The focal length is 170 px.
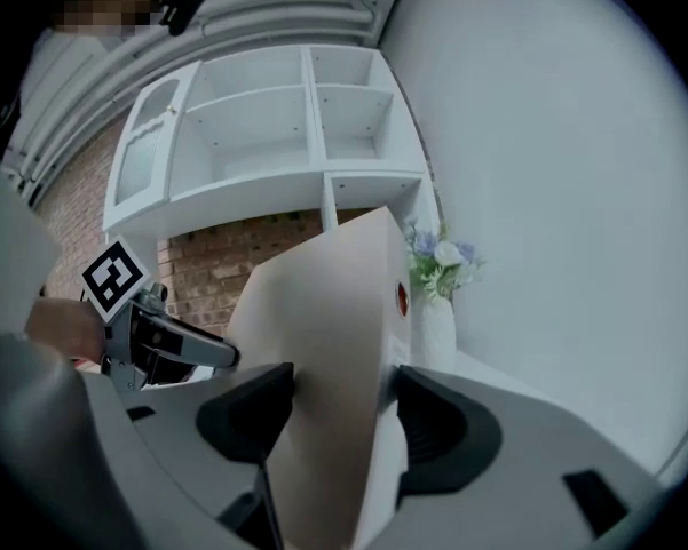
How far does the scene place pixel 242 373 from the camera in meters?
0.068

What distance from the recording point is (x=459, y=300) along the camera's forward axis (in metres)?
0.722

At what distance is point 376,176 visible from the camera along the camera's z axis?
0.406m

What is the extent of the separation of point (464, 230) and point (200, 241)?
1104 mm

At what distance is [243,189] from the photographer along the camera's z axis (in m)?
0.376

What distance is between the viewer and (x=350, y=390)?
7.3 cm

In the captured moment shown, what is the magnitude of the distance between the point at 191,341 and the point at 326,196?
0.382 m

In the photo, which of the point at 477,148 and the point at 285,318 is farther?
the point at 477,148

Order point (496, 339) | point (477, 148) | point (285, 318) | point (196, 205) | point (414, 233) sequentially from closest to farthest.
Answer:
point (285, 318), point (414, 233), point (196, 205), point (477, 148), point (496, 339)

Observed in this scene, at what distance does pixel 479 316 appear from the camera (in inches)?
24.21

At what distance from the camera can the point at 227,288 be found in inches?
24.28

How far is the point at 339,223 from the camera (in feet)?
2.230

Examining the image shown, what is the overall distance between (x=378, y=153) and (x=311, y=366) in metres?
0.796

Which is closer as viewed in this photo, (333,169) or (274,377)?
(274,377)

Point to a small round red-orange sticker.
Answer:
[400, 299]

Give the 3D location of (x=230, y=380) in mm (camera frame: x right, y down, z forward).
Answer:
(-49, 45, 59)

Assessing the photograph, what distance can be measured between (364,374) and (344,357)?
0.047ft

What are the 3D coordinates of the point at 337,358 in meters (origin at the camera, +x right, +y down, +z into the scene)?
(-0.004, 0.044, 0.085)
